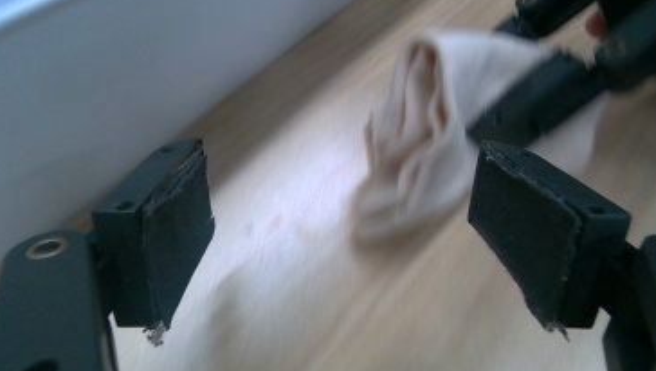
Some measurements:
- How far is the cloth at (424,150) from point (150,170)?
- about 9.8 centimetres
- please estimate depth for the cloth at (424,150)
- about 14.5 centimetres
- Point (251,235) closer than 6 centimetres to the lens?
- no
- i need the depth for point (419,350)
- about 13.1 centimetres
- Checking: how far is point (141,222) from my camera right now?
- about 6.7 centimetres
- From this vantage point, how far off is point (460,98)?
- about 14.2 centimetres
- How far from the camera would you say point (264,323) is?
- about 12.9 centimetres
